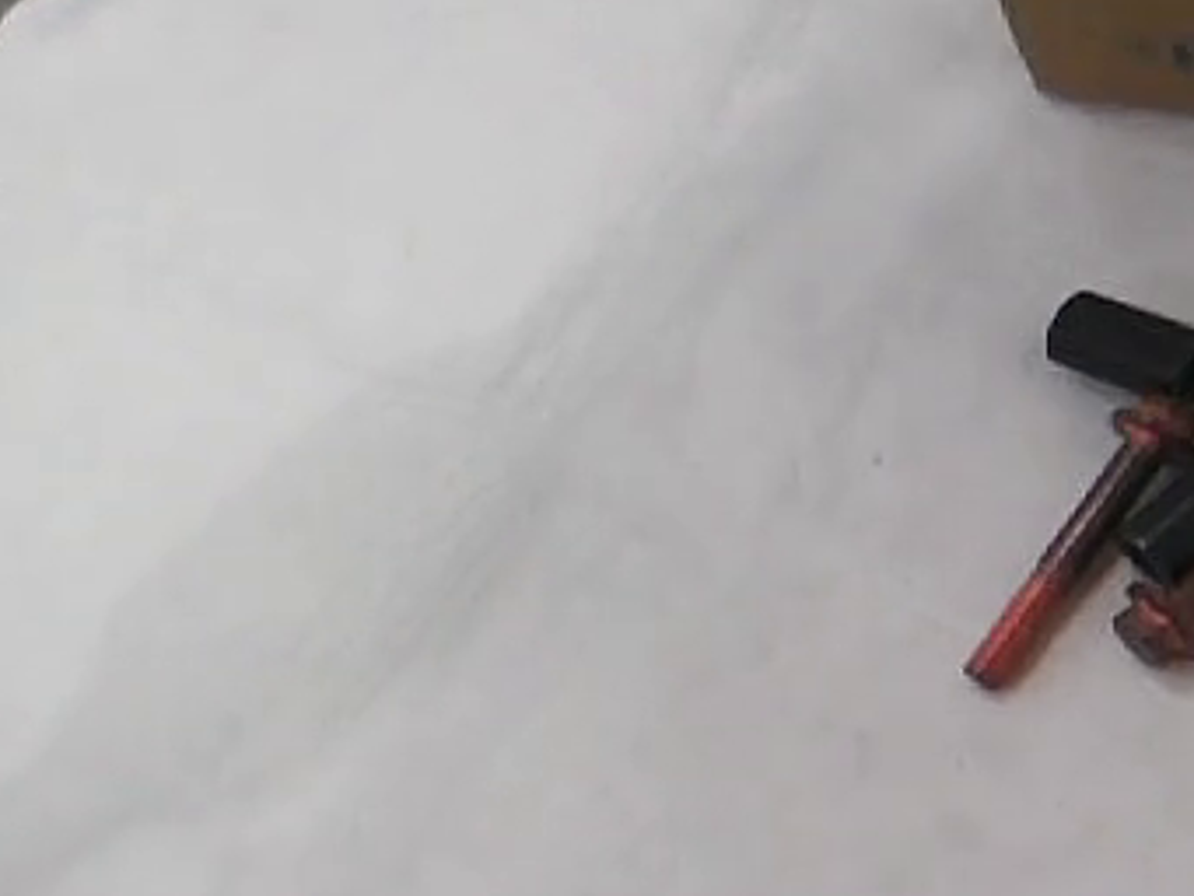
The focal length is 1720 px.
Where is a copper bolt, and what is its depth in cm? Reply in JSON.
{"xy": [1157, 428], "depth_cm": 37.4}
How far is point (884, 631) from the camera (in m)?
0.396
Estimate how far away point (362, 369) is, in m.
0.545
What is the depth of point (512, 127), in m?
0.559
